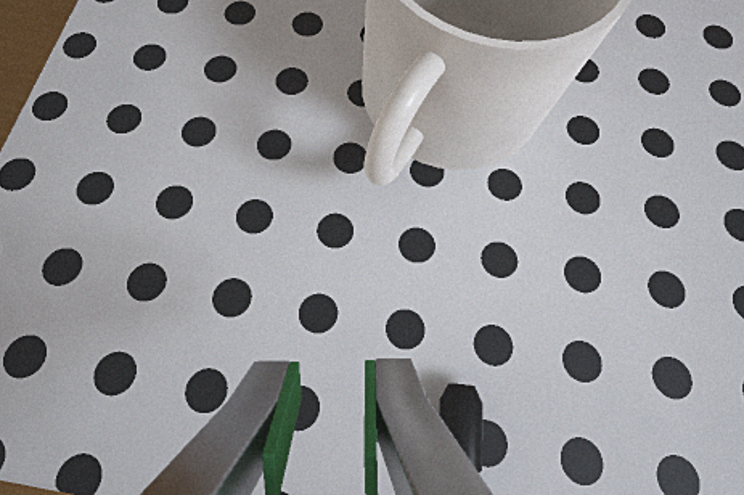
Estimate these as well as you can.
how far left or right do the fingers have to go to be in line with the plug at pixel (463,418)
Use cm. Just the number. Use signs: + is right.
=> 4.3
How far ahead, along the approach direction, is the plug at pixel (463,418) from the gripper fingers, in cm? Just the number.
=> 4.6
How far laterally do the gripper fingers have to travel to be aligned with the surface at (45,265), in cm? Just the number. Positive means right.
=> -12.6
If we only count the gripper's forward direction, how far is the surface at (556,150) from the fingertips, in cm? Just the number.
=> 12.4
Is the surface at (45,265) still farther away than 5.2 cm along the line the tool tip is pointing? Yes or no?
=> Yes.
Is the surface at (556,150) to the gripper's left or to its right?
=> right
